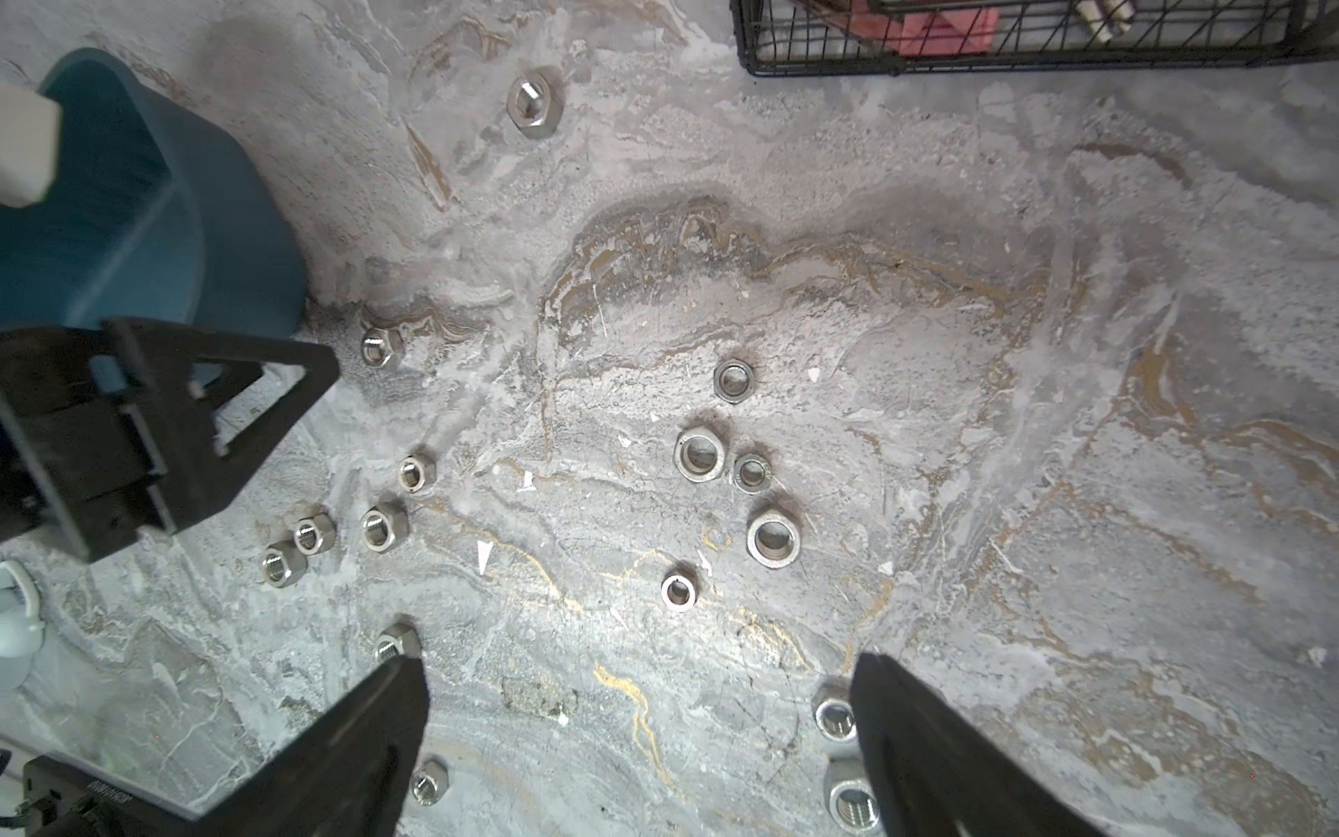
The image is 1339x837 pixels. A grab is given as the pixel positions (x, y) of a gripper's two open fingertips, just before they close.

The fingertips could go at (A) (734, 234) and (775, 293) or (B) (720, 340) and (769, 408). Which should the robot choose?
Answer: B

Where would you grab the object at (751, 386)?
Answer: [[715, 353], [757, 410]]

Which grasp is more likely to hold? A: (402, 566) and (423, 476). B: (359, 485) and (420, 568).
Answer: B

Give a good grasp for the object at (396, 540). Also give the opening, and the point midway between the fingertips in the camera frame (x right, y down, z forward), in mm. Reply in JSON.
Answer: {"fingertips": [[378, 485], [402, 568]], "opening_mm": 49, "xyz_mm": [-151, 64, 281]}

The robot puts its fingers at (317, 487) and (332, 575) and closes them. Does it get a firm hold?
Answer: Yes

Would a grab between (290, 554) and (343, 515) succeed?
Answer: No

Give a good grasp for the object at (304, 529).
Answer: [[310, 498], [328, 568]]

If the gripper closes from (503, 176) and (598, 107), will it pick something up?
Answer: No

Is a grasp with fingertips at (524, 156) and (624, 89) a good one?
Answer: No

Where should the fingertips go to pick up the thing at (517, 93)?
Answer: [[505, 125], [568, 91]]

